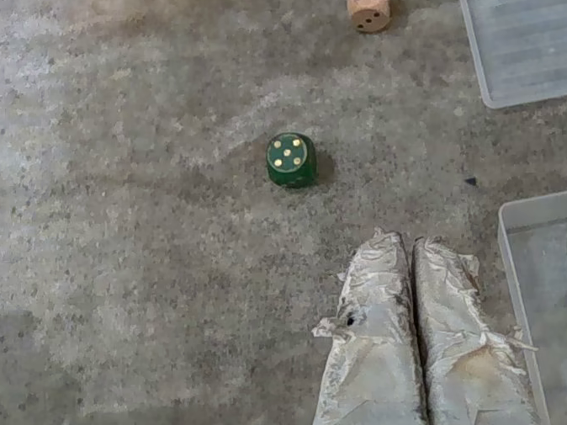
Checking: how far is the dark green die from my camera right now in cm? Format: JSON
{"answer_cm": 61.1}

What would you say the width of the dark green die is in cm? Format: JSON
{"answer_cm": 5.6}

